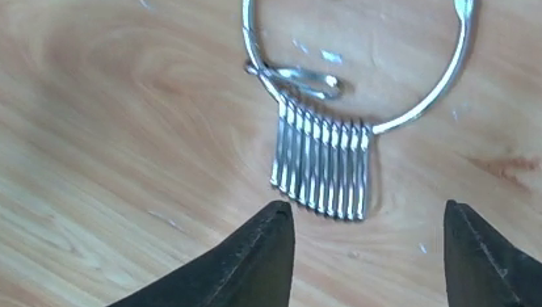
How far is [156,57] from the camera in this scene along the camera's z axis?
0.771 feet

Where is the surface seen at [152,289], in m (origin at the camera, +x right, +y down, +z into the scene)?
(-0.018, 0.022, 0.095)

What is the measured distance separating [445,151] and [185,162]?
0.349 feet

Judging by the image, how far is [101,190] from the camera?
10.27 inches

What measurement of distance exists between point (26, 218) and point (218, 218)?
0.326 ft

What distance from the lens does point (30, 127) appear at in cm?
26.9

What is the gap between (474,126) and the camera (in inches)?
7.41

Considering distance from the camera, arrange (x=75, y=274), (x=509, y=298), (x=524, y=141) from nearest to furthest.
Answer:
(x=509, y=298)
(x=524, y=141)
(x=75, y=274)

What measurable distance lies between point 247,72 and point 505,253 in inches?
5.56

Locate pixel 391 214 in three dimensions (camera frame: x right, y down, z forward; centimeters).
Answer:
(4.6, 2.3, 20.8)

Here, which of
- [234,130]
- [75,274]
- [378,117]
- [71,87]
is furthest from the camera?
[75,274]

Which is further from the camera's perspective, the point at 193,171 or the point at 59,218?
the point at 59,218

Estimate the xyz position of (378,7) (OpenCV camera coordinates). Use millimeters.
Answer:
(38, -51, 194)

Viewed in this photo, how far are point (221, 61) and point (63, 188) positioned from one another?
0.099 meters

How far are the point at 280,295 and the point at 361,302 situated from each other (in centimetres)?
10.0

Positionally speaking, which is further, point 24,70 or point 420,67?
point 24,70

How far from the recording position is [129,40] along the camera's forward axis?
0.239m

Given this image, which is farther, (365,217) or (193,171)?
(193,171)

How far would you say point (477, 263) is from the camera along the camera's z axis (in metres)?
0.095

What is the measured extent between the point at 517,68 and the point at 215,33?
0.371ft

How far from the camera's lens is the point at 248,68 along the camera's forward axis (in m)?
0.218

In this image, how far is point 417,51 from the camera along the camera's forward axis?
0.627ft

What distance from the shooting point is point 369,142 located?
205 mm
